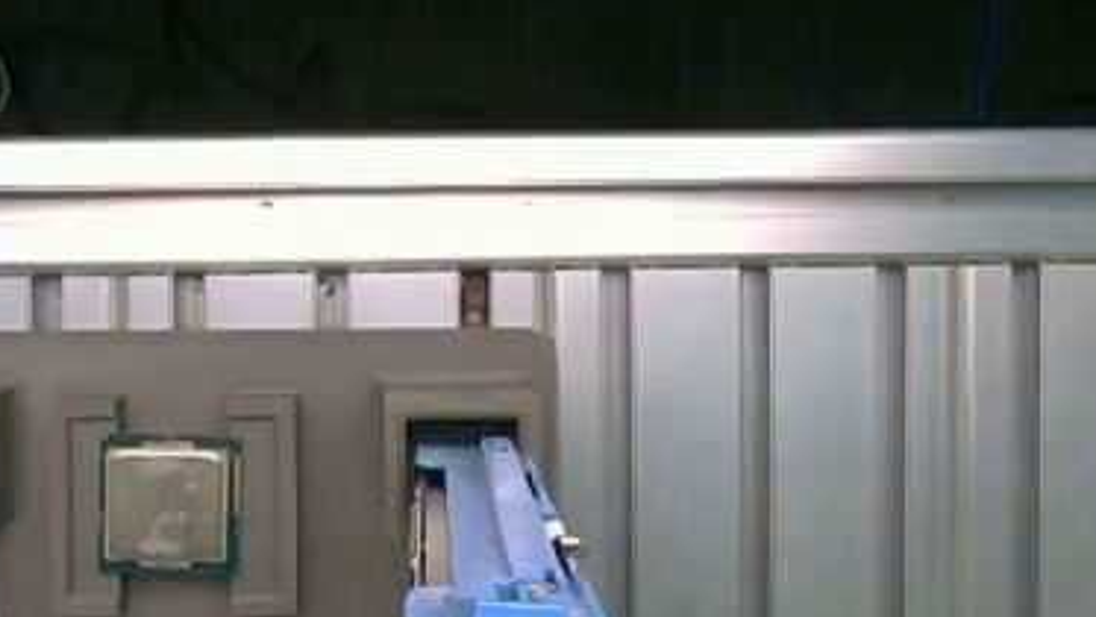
[request] To crop the disk out of this picture while leaving the processor in, which edge, right or left, should the crop come from?
[reply] right
[request] For a viewer looking at a mirror reflection of this photo, which item sits on the left-hand side, the disk or the processor?
[reply] the disk
[request] In a depth map from this camera where larger values mean farther, would the disk have a larger value than the processor?
[reply] no
[request] If the gripper always grabs whichever remaining object is closest to the camera, would it grab the processor earlier than the disk?
[reply] no
